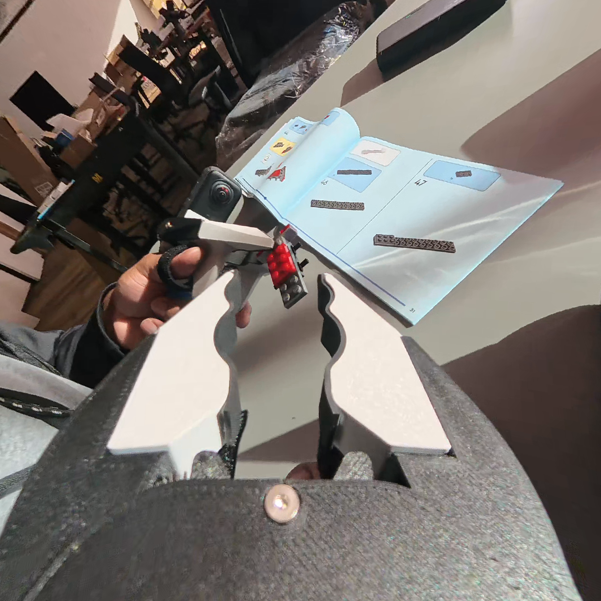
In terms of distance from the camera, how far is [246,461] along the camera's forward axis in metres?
0.211

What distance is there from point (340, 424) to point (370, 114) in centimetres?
37.0

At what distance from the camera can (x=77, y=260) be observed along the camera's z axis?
3785 millimetres

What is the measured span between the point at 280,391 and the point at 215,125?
376.9 centimetres

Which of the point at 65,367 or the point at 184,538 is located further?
the point at 65,367

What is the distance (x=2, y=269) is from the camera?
4.024m

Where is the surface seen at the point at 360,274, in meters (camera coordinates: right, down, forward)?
(0.047, -0.021, 0.238)

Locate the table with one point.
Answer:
[499, 87]

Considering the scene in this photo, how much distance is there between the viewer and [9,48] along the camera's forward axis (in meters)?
4.257

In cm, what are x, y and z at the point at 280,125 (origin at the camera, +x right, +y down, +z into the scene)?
(-3.4, -27.4, 45.6)

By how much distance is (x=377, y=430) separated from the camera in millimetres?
68

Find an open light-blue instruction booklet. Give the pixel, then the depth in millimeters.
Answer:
[405,200], 252 millimeters

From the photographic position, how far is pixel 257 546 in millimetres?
45

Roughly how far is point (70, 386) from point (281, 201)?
0.286 meters

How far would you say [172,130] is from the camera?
378.4 cm

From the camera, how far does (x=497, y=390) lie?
0.159 meters

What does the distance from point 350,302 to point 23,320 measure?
4845 millimetres

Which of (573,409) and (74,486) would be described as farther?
(573,409)

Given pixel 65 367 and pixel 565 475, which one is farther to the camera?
pixel 65 367

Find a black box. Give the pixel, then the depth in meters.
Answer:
[443, 20], 0.322 meters
